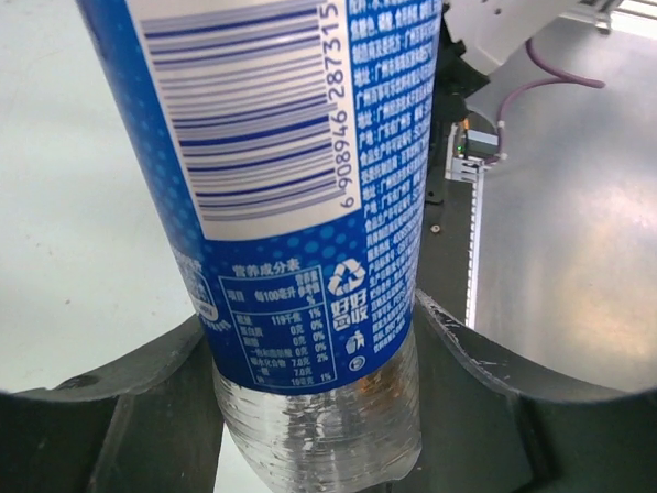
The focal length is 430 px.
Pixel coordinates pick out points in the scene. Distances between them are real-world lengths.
The estimated distance from pixel (130,403) to pixel (499,166) is 533 millimeters.
The estimated distance from pixel (488,306) to the label @ (292,177) is 439 millimeters.
The estimated distance from pixel (305,230) to pixel (340,167) is 12 millimeters.
The estimated distance from pixel (173,352) to pixel (302,152) is 54 millimeters.
Measured from the camera, pixel (499,166) sits behind pixel (305,230) by 452 millimeters.
